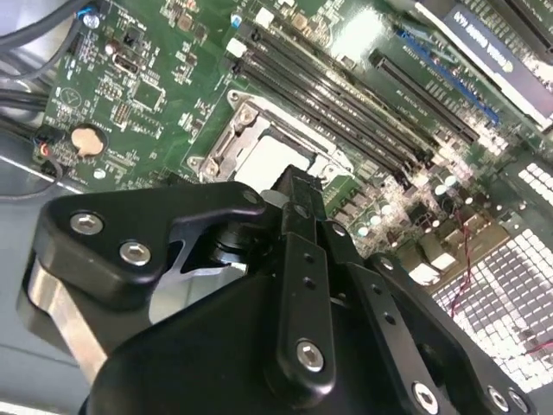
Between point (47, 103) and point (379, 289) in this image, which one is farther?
point (47, 103)

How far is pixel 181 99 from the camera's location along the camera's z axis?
219 mm

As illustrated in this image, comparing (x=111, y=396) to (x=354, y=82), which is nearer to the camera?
(x=111, y=396)

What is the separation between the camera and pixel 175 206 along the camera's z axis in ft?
0.302

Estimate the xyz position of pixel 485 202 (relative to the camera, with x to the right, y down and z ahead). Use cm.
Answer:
(16.1, -0.2, 26.0)

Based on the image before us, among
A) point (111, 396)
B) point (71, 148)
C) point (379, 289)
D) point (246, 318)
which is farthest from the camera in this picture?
point (71, 148)

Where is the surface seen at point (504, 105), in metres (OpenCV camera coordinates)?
(0.104, -0.045, 0.154)

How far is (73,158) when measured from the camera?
0.242 m

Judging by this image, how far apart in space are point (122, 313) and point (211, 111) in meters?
0.175

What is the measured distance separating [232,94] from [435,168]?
0.143m

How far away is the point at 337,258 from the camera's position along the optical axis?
0.111 m

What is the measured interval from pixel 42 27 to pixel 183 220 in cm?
13.2

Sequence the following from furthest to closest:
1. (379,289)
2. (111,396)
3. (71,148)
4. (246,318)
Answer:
(71,148), (379,289), (246,318), (111,396)

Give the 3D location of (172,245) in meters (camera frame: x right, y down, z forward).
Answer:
(-0.029, 0.011, 0.096)

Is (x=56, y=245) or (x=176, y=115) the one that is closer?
(x=56, y=245)

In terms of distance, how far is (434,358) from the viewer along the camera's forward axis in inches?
3.82

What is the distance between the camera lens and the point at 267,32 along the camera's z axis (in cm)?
19.2

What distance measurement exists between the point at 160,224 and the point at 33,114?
22.2cm

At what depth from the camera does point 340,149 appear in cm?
24.1

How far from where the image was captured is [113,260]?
0.222ft

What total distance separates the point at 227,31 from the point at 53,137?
0.133m

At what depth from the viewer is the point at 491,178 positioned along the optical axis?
0.259 m
